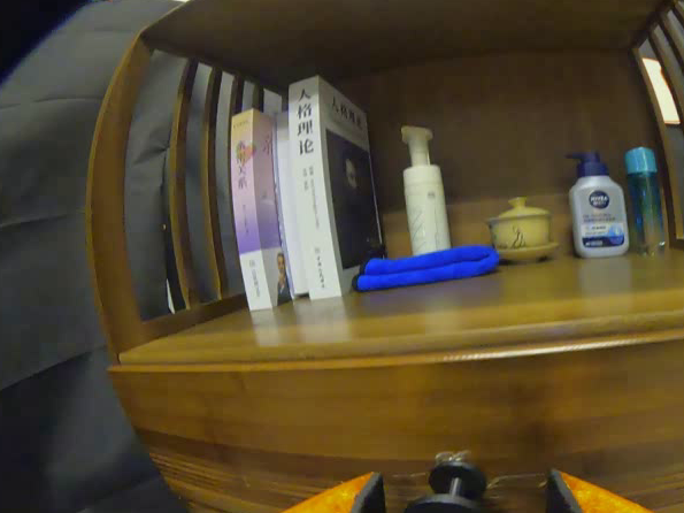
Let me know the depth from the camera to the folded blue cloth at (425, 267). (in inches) 13.5
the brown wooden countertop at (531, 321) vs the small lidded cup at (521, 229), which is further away small lidded cup
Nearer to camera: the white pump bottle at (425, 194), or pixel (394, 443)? pixel (394, 443)
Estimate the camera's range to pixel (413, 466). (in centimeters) 14.7
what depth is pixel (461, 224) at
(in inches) 19.0
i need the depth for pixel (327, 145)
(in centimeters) 37.7
